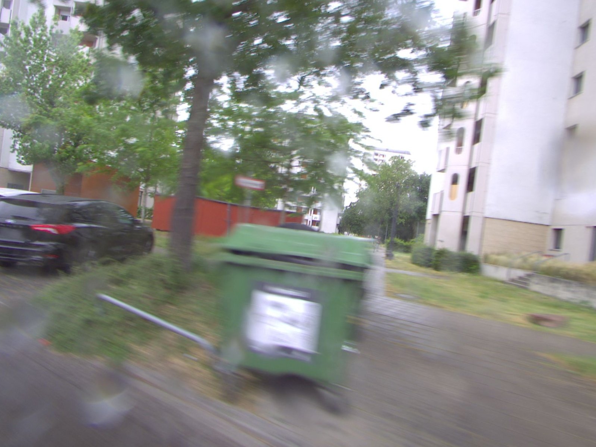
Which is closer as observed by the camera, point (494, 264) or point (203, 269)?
point (203, 269)

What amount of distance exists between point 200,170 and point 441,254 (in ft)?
52.7

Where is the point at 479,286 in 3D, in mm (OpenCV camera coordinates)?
(6713, 2246, 13397)

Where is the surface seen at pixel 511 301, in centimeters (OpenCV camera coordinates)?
(632, 223, 1068)

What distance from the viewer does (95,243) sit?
7.70 m

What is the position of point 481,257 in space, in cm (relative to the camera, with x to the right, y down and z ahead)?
(997, 178, 1967)

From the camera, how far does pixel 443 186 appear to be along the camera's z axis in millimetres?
24950

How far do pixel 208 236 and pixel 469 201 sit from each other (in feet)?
49.7

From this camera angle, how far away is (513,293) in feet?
41.4

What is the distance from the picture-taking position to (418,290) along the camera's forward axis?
1026 centimetres

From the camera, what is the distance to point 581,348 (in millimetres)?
6058

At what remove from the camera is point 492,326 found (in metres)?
6.89

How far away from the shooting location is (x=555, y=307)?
10588 mm

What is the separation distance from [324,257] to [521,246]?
67.8 feet

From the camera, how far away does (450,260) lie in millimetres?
18971

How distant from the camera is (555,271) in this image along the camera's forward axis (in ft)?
44.5

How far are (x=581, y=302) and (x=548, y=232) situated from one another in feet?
35.5

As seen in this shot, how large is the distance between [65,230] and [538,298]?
14180 mm

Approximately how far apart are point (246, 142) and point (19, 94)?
568 inches

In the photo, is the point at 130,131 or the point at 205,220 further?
the point at 205,220

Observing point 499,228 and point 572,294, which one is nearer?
point 572,294

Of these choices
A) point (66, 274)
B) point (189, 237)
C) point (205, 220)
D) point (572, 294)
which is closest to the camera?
point (189, 237)

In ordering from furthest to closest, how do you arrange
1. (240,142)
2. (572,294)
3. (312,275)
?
(572,294), (240,142), (312,275)
